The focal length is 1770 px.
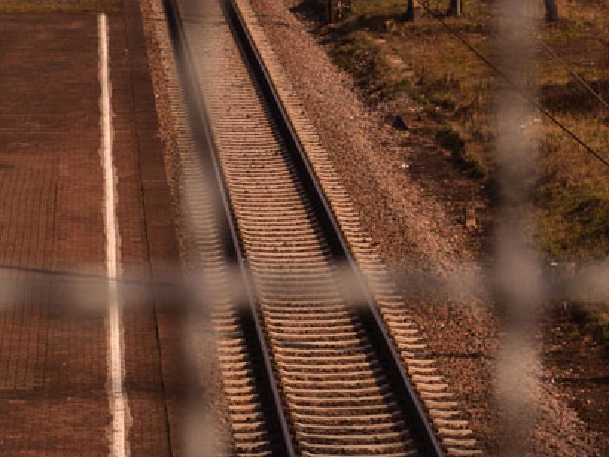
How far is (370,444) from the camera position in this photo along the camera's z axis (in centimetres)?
1438

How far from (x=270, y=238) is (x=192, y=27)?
14.6 meters

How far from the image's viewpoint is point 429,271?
19.1 meters

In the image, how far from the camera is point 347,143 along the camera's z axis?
84.4ft

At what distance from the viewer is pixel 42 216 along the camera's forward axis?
69.5 ft

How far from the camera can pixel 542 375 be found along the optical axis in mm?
16279

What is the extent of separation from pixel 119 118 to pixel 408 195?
589cm

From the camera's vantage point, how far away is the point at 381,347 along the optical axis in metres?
16.6

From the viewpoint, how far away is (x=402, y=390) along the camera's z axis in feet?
50.2

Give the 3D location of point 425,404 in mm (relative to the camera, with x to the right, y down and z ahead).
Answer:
(1022, 1493, 15120)

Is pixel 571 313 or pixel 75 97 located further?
pixel 75 97

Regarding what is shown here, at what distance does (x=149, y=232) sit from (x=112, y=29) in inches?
575

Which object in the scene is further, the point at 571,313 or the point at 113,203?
the point at 113,203

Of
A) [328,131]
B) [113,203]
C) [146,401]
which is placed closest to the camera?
[146,401]

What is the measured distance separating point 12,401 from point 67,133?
11.2m

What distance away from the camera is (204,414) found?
14.8 metres

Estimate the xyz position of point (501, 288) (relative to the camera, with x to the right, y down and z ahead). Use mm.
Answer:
(2070, 636, 18986)

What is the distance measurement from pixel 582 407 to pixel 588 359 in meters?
1.45

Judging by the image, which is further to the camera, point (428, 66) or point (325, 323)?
point (428, 66)

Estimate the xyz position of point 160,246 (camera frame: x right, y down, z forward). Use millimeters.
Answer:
(-1624, 198, 19912)

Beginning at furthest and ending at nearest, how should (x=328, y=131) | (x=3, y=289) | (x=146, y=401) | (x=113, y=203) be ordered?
1. (x=328, y=131)
2. (x=113, y=203)
3. (x=3, y=289)
4. (x=146, y=401)

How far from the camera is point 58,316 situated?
17.4 m

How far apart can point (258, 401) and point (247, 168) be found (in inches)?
358
